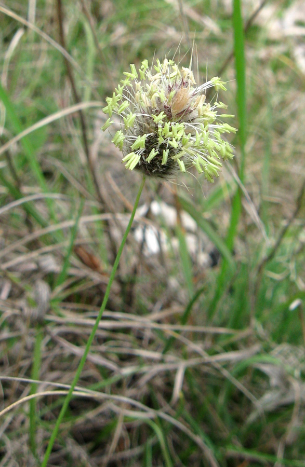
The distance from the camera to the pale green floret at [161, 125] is 9 centimetres.
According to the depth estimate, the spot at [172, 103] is 9 centimetres from the camera.
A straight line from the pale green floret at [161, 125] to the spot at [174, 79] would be 1 centimetre long.
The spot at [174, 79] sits 9 centimetres from the camera.
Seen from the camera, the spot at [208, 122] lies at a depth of 9 centimetres.
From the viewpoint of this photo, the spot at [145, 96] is 9 centimetres away.
